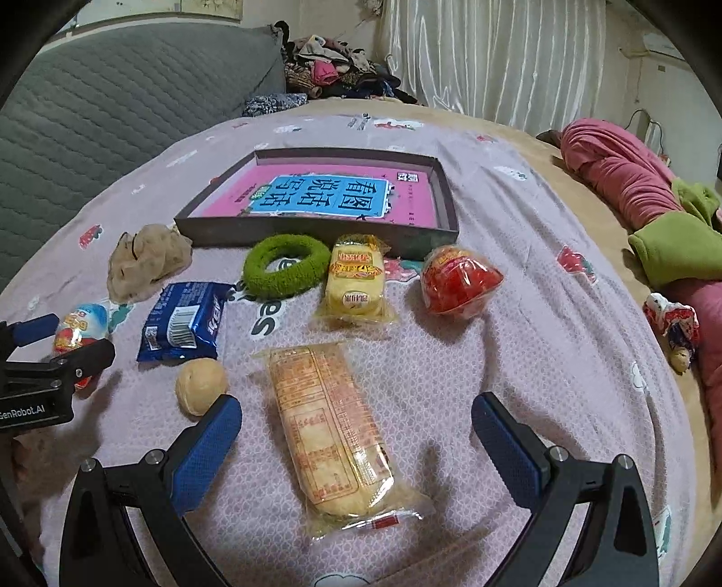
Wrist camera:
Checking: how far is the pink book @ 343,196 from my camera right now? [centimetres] The pink book @ 343,196 sits about 32.1 cm away.
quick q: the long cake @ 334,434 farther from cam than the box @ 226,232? no
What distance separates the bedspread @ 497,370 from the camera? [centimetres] Depth: 15.7 cm.
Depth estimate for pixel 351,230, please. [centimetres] It's 23.6 cm away.
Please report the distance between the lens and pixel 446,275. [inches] The depth is 6.5 in.
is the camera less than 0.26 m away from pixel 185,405 yes
